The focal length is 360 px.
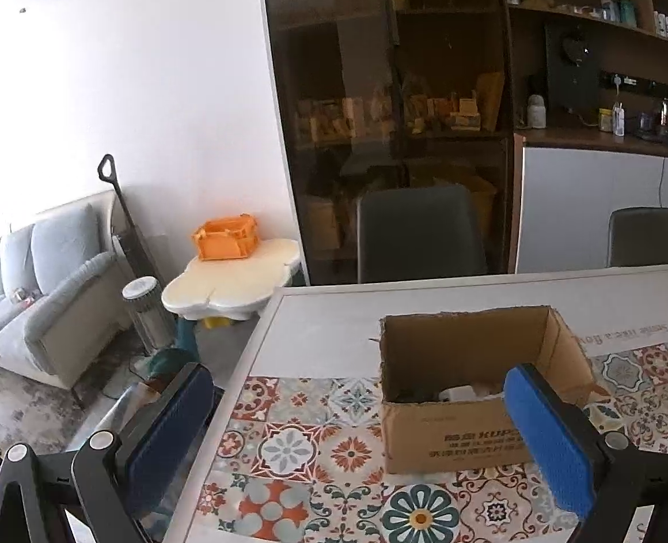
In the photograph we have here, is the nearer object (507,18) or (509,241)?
(507,18)

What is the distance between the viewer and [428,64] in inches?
44.12

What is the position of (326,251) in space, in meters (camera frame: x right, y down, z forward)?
(-0.031, -0.085, 1.531)

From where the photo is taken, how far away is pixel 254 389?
57.7cm

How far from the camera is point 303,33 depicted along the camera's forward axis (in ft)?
3.452

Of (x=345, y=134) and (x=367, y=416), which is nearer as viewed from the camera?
(x=367, y=416)

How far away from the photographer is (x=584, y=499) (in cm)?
5.3

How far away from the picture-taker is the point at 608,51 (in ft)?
3.360

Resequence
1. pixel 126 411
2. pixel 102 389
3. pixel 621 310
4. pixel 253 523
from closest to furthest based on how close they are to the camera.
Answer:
pixel 253 523 → pixel 126 411 → pixel 621 310 → pixel 102 389

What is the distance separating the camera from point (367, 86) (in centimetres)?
114.3

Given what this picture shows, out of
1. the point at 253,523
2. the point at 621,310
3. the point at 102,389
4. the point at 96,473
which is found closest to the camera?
the point at 96,473

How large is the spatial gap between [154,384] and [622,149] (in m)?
1.545

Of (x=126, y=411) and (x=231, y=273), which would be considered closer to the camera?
(x=126, y=411)

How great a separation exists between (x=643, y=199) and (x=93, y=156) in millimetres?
2859

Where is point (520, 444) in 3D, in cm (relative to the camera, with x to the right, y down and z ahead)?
(21.5, 20.5, 33.8)

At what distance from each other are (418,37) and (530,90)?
578 millimetres

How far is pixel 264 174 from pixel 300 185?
42.2 centimetres

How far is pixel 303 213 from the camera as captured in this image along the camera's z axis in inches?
55.36

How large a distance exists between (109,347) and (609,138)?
2914 millimetres

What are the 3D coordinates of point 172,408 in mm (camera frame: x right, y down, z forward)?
(-47, 39, 90)

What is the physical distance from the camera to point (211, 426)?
0.509 meters

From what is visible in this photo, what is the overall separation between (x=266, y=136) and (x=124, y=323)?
142.1 cm

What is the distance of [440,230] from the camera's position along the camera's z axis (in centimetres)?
104.8
